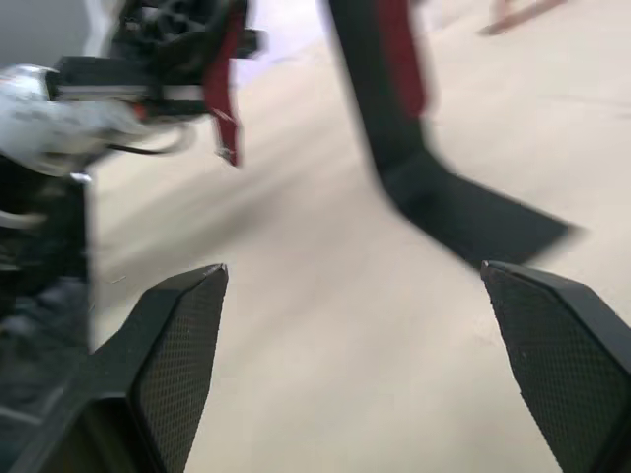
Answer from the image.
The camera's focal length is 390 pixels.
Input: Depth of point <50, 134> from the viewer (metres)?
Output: 0.258 m
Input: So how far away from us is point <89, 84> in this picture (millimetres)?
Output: 179 mm
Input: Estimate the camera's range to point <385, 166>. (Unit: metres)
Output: 0.265 m
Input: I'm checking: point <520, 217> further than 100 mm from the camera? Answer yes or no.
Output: yes
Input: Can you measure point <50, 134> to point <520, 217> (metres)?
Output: 0.303 m
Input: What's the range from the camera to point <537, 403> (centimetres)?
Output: 7.9 cm
